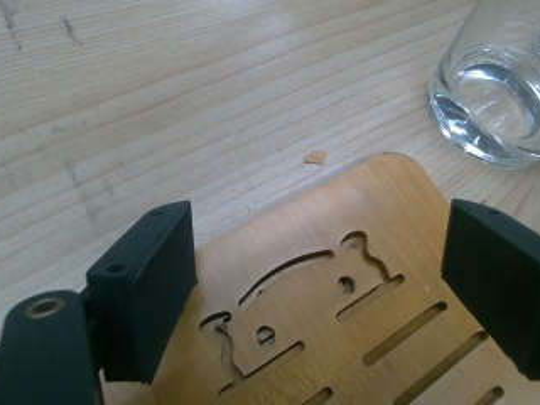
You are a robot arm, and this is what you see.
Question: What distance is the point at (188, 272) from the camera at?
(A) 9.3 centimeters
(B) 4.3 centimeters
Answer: A

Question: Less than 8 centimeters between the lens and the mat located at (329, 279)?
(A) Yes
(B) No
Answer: B

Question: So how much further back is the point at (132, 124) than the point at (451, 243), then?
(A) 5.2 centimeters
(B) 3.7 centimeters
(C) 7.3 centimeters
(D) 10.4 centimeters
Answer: A

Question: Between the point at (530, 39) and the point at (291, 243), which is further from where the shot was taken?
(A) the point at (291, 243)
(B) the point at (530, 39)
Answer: B

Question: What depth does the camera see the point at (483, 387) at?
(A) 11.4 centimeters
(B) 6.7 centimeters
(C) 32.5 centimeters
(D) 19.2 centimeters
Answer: A

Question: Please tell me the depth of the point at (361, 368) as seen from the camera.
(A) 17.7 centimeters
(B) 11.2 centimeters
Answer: B

